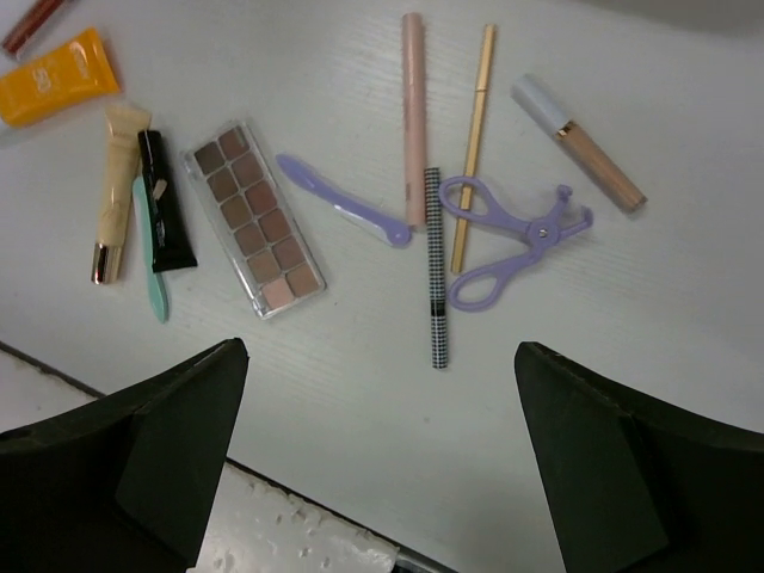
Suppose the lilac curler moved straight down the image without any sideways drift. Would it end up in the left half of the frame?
no
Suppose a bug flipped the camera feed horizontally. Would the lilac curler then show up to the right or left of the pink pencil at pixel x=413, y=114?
left
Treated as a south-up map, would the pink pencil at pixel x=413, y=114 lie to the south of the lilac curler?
yes
